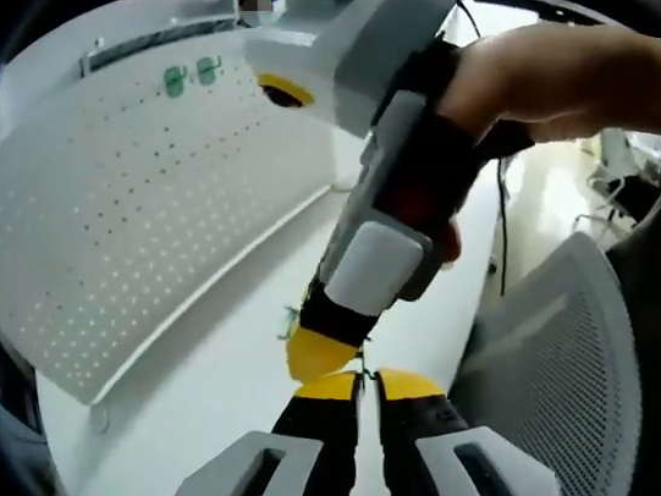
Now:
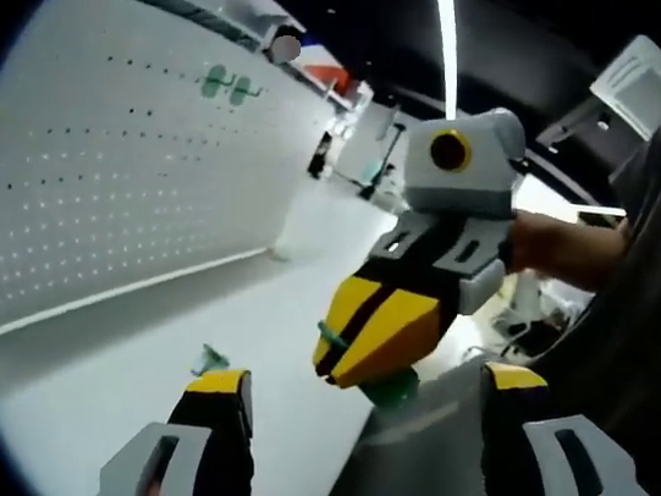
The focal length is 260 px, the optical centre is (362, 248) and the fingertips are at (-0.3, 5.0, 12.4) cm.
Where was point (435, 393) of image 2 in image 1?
[536, 288]
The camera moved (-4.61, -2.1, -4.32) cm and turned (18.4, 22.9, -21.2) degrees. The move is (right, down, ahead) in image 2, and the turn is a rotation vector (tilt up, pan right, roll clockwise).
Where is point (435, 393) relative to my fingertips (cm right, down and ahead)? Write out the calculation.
Match in image 1: (536, 288)
Lens distortion: too large to triangulate
Estimated depth ≈ 28.7 cm
Right of the camera ≈ 9.3 cm
Down from the camera ≈ 18.6 cm
From the fingertips = (right, down, depth) − fingertips = (9.3, 18.6, 28.7) − (-0.3, 5.0, 12.4) = (9.6, 13.6, 16.3) cm
If I closed now, would that point be between the fingertips? no
